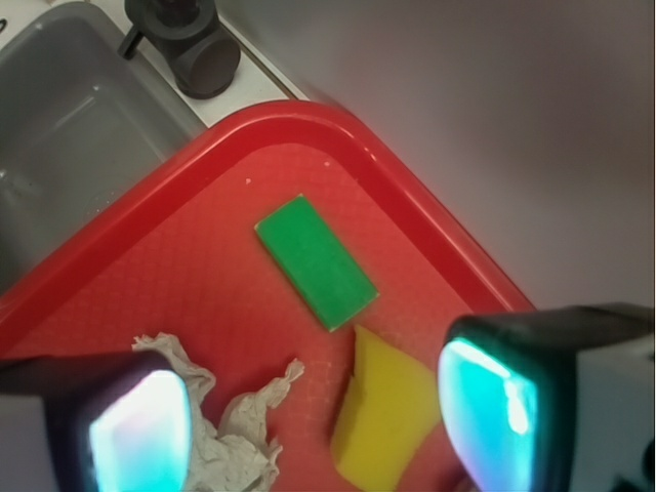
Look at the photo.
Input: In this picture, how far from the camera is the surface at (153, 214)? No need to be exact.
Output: 7 inches.
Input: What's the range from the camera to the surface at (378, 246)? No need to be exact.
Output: 7 inches.
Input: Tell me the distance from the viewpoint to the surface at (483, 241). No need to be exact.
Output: 7 inches.
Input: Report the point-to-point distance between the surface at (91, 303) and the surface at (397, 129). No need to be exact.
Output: 7 inches.
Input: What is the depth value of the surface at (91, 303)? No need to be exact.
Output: 6 inches.
